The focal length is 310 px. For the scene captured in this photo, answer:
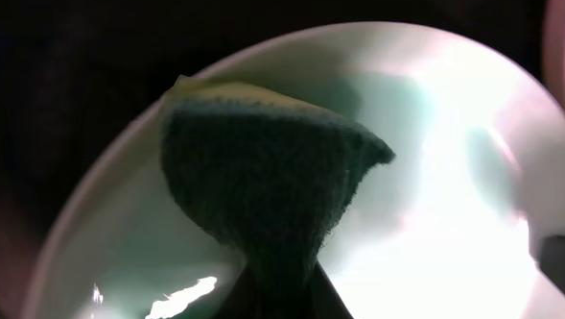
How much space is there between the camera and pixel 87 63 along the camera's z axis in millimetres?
81

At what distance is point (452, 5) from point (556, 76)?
0.043 meters

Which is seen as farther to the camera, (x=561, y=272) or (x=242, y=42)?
(x=561, y=272)

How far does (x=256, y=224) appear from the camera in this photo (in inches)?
3.07

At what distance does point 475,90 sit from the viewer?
0.329 feet

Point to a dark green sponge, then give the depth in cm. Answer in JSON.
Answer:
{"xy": [261, 168], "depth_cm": 7.7}

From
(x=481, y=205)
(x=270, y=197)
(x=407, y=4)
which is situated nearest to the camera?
(x=270, y=197)

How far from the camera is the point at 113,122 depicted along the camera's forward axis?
0.086 metres

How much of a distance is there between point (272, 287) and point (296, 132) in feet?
0.129

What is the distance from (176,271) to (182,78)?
0.061 meters

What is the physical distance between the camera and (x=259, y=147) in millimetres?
76

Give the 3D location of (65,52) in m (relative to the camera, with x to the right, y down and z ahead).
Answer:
(-0.056, -0.028, 0.079)

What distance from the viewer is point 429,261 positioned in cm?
11.9

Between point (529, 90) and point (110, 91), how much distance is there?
12.4 cm

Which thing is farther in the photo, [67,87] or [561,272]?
[561,272]

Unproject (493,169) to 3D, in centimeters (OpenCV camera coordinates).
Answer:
(7.8, 0.4, 11.4)

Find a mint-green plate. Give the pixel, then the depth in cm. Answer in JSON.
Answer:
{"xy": [445, 168], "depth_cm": 11.1}

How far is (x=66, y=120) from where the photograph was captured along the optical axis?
3.25 inches

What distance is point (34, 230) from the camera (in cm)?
8.6
